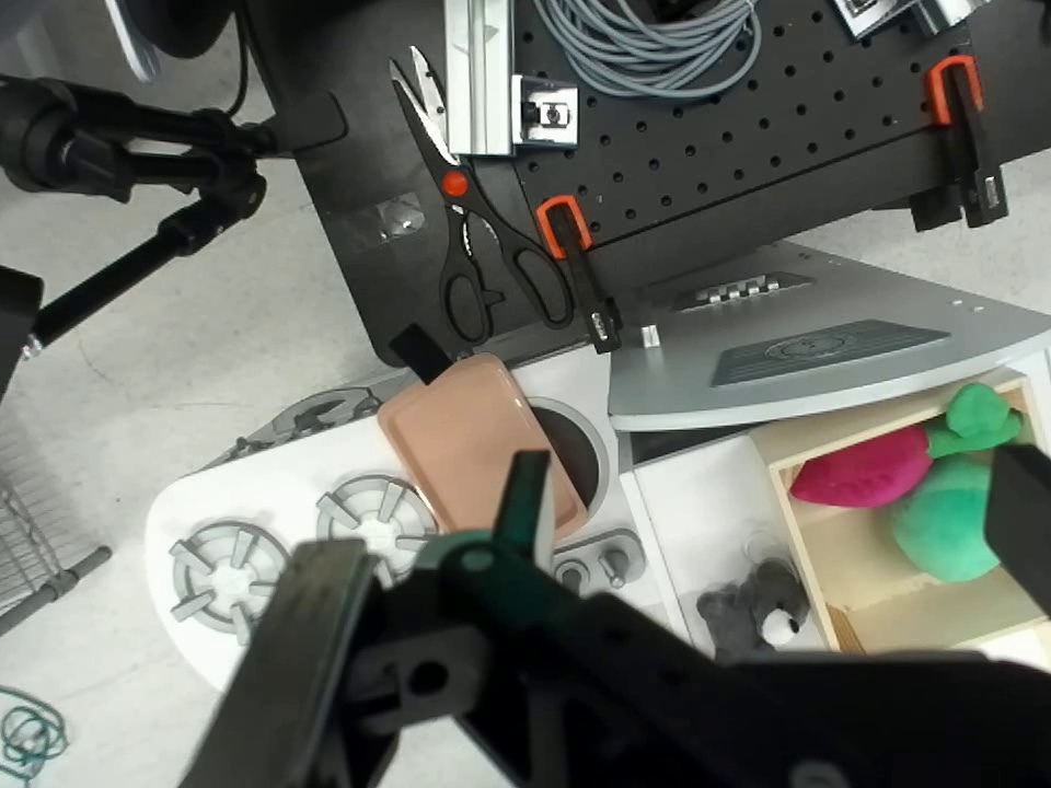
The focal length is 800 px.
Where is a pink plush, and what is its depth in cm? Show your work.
Position in the image: (862, 477)
Edge pixels: (852, 445), (873, 506)
Span in the image = √((873 - 852)² + (506 - 445)²) = 65 px
Physical span ≈ 3.4 cm
Distance = focal length × physical span / span in the image = 800 × 3.4 / 65 = 41.8 cm
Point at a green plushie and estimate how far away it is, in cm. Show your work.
Position in the image: (939, 512)
Edge pixels: (937, 462), (948, 581)
Span in the image = √((948 - 937)² + (581 - 462)²) = 120 px
Physical span ≈ 6.3 cm
Distance = focal length × physical span / span in the image = 800 × 6.3 / 120 = 42.0 cm
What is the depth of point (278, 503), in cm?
88.6
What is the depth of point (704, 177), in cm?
53.3
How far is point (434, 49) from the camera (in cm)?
52.4
